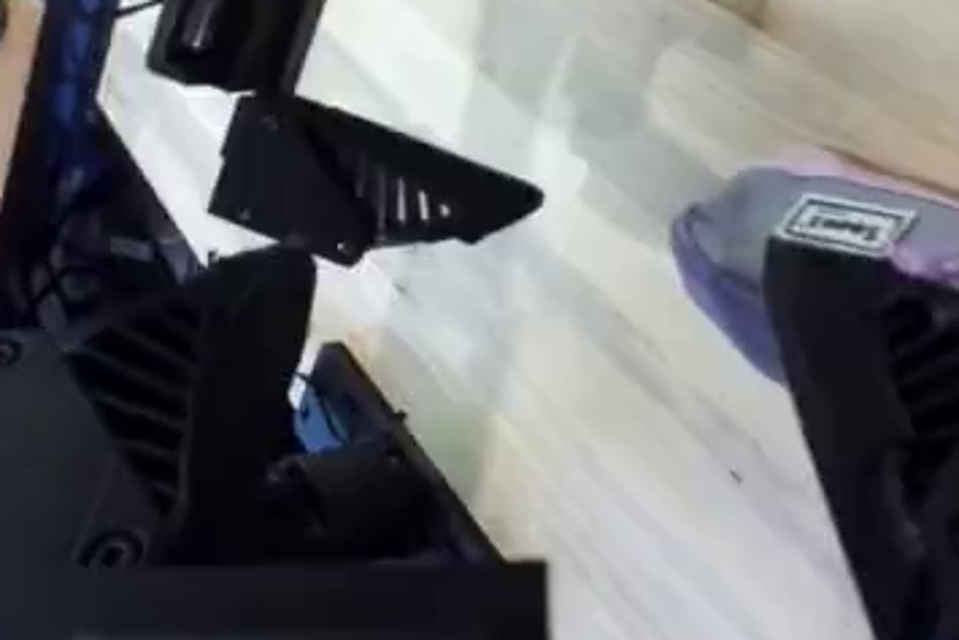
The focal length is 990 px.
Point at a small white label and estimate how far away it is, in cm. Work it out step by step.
Location: (830, 222)
Opposite edges: (787, 216), (904, 236)
Size in pixels = sqrt((904 - 787)^2 + (236 - 216)^2) = 119 px
Actual size ≈ 3.7 cm
Distance from the camera = focal length * actual size / size in pixels = 990 * 3.7 / 119 = 30.8 cm
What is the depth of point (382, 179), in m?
0.315
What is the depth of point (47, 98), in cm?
142.9
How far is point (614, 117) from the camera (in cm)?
44.7
